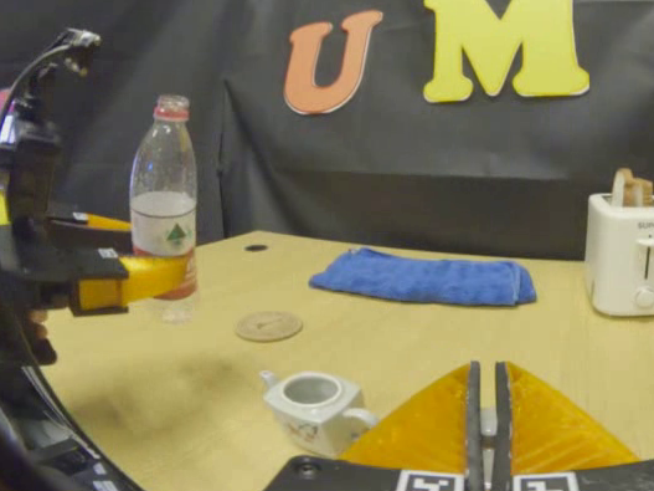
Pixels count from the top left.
The estimated depth of the lidless teapot at (314,408) from the camera is two hundred fifty-seven millimetres.
Comparing the coaster at (269,326) and pixel (300,228), the more distant object is pixel (300,228).
Between pixel (580,62) and pixel (643,275), the one that comes first in depth is pixel (643,275).
Between pixel (314,129) and pixel (329,306), the lens is nearest to pixel (329,306).
